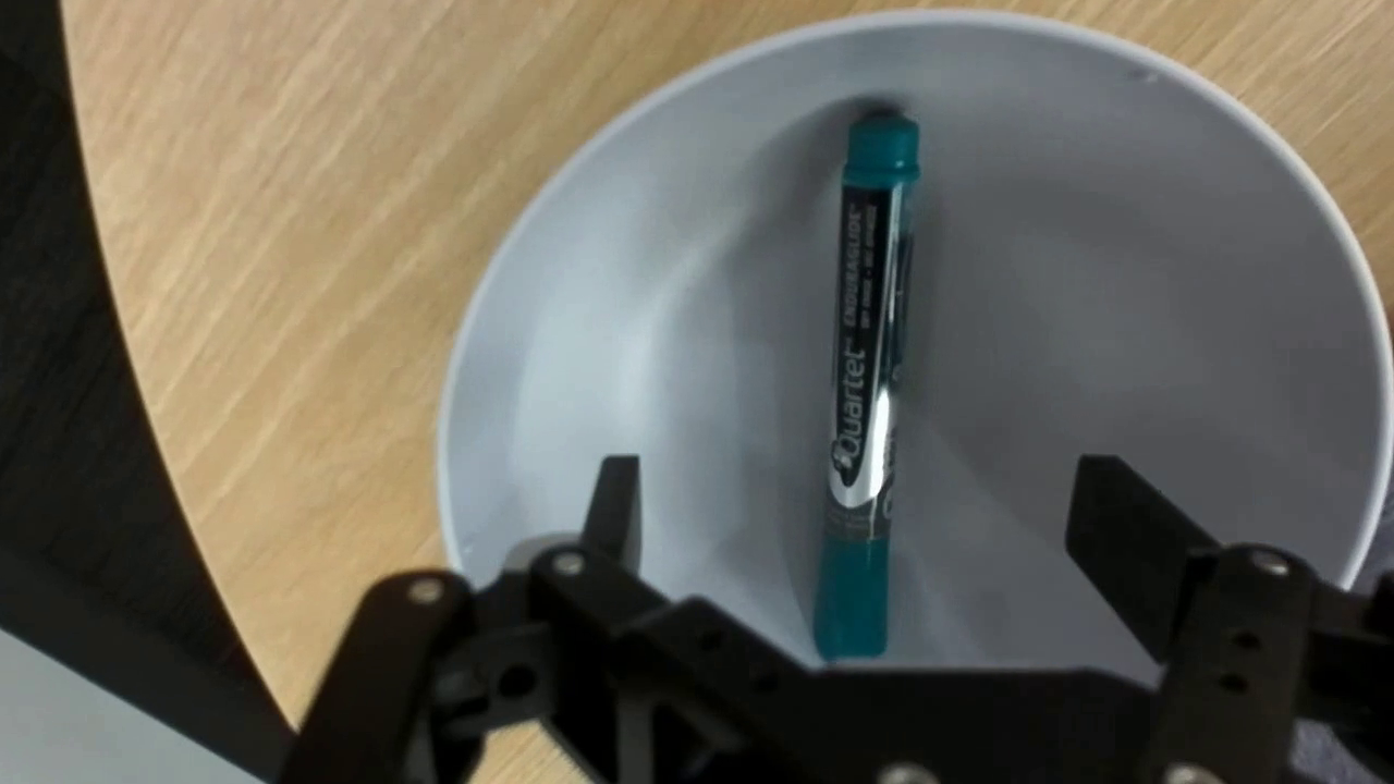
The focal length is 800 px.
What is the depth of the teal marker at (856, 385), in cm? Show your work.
Physical size ≈ 1.4 cm
Edge pixels: (833, 384), (897, 388)
Size in the image = √((897 − 833)² + (388 − 384)²) = 64 px
Depth = focal length × physical size ÷ size in the image = 800 × 1.4 ÷ 64 = 17.5 cm
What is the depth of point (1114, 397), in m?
0.19
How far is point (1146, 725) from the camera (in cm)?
7.7
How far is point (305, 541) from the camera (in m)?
0.22
